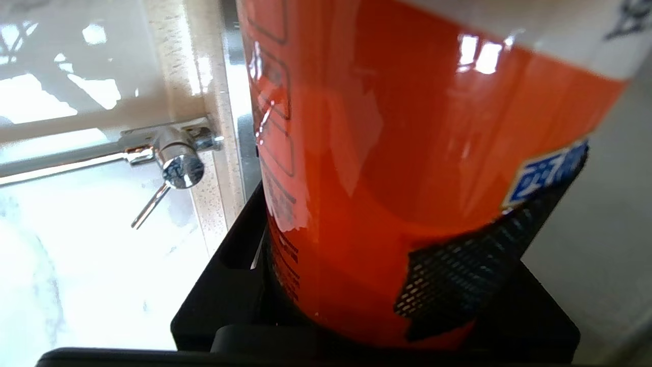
Now find how far the surface at 153,190 is from the surface at 178,244.
A. 46.6 cm B. 5.6 cm C. 11.4 cm D. 23.0 cm
Answer:
C.
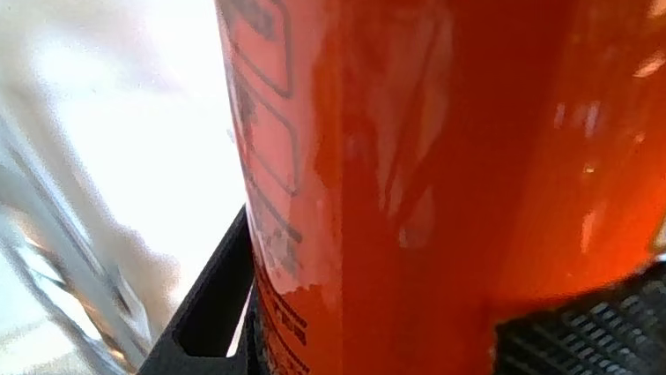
Now find how far the surface at 130,63 is from the surface at 14,343.
A. 27.0 cm B. 15.5 cm
Answer:
A.
